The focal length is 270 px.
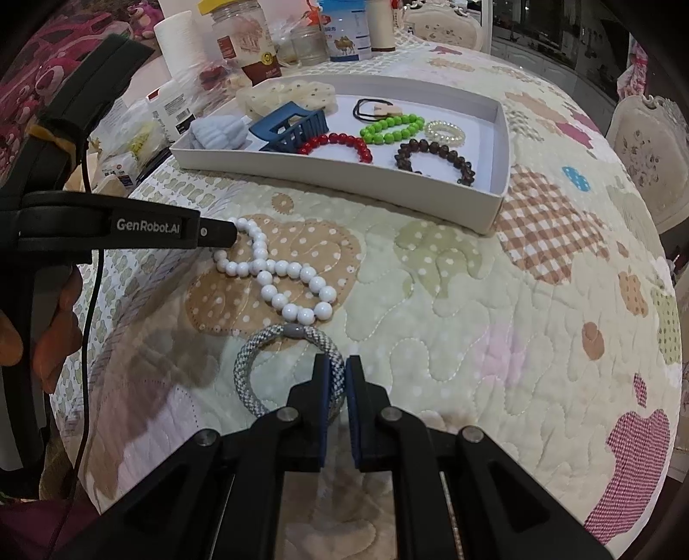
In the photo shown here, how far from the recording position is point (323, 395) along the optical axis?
0.09 metres

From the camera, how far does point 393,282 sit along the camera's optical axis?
147mm

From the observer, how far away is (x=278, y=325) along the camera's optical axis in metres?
0.14

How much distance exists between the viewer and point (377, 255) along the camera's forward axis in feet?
0.51

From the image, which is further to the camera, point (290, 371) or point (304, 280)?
point (304, 280)

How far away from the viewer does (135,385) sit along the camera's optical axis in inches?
5.52

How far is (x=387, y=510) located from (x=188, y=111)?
1.589 ft

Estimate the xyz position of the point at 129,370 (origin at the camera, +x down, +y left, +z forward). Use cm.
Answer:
(5.6, 14.9, 14.6)

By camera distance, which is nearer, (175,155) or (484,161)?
(484,161)

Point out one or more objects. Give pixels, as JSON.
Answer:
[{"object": "grey braided bracelet", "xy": [259, 375]}]

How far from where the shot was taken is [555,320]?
0.12 metres

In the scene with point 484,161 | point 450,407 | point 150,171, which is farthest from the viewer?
point 150,171

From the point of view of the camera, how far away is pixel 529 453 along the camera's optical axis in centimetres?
8.9

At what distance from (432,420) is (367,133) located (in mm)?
232

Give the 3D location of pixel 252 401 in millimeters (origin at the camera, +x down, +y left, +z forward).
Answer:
(55, 41, 123)

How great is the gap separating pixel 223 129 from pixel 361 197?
0.17 m

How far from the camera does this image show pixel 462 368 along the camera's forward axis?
4.66 inches

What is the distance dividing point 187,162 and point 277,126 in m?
0.11
